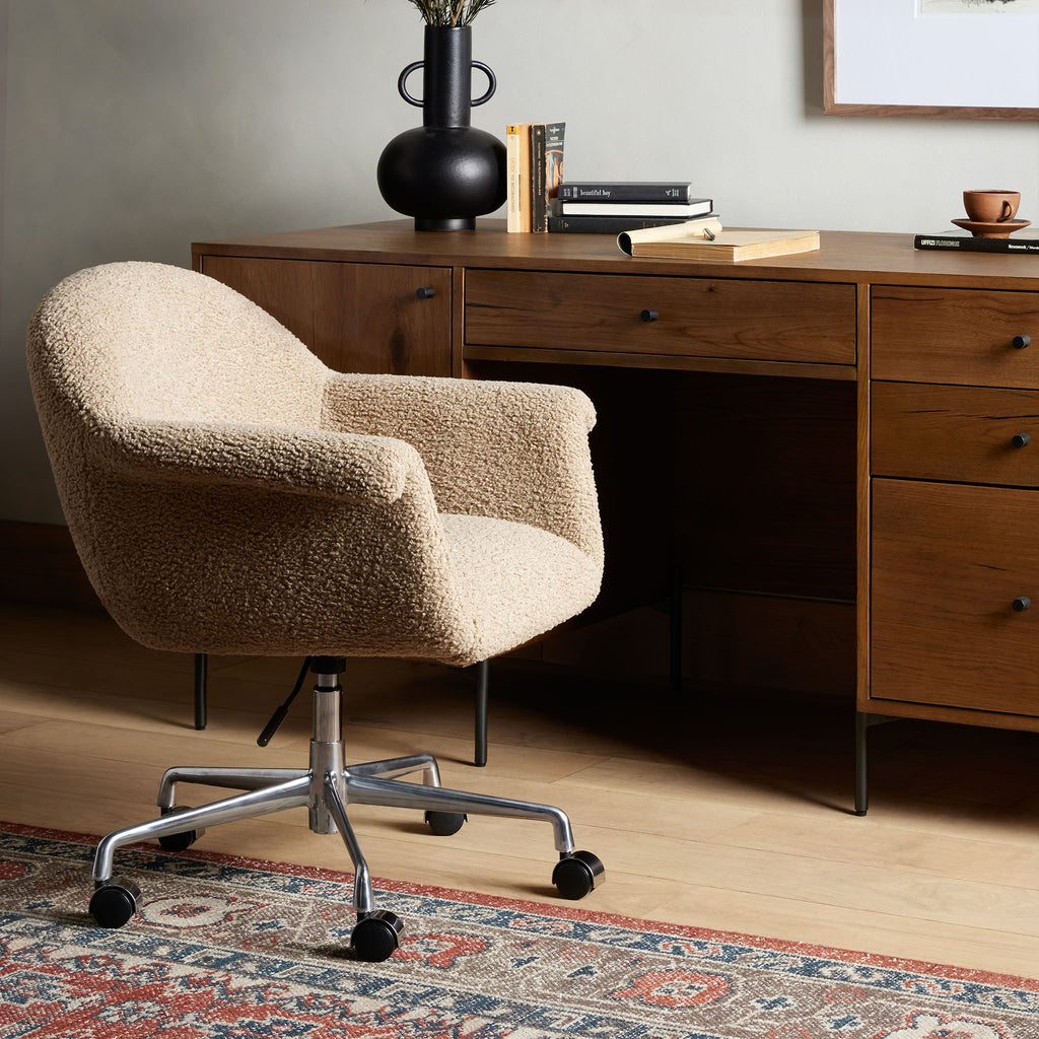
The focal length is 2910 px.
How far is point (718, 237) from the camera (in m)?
3.963
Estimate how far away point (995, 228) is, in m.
4.000
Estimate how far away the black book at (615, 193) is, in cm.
450.4
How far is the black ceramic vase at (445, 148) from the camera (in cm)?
464.1
